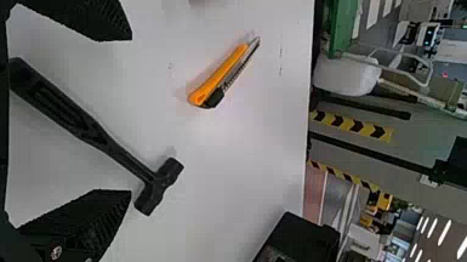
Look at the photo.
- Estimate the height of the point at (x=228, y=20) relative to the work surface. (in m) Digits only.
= 0.000
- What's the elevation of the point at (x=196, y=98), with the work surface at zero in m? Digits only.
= 0.017
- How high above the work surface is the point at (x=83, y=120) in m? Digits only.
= 0.016
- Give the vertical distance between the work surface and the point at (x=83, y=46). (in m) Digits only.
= 0.000
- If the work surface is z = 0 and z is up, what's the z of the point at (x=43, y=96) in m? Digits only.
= 0.015
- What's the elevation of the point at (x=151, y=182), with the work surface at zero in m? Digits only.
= 0.020
